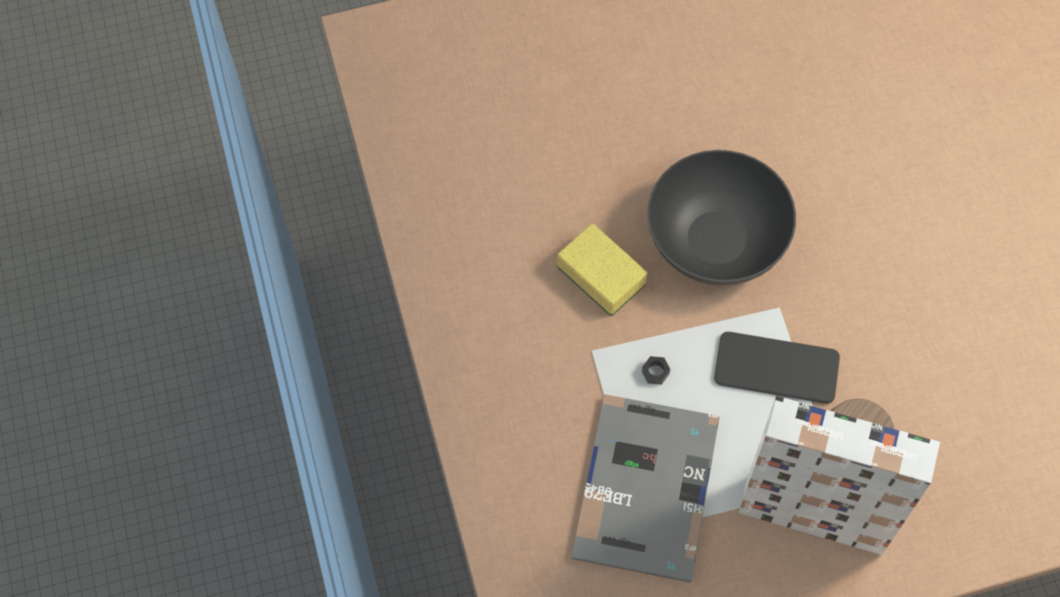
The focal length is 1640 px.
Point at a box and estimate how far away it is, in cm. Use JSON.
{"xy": [837, 476], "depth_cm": 184.6}
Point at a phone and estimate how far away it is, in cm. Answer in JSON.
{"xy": [777, 367], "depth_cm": 213.8}
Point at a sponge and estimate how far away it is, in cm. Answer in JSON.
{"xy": [601, 270], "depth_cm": 216.5}
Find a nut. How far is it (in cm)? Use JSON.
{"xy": [659, 363], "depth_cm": 214.0}
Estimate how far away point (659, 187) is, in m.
2.193
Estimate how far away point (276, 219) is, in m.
2.545
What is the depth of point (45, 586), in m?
2.812
